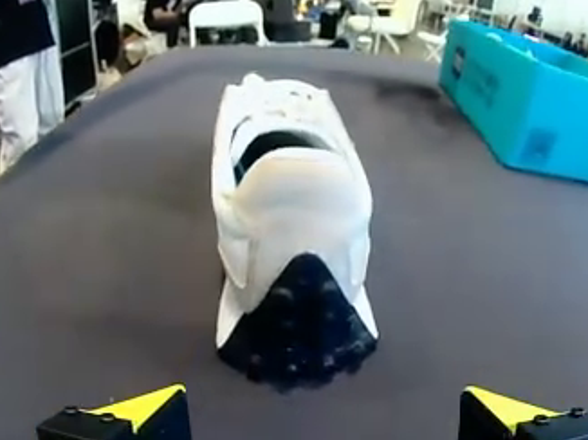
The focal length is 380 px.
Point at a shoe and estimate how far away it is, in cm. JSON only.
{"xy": [284, 219], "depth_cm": 15.0}
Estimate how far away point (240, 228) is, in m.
0.157
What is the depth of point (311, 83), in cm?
60.3
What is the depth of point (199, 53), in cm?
78.3
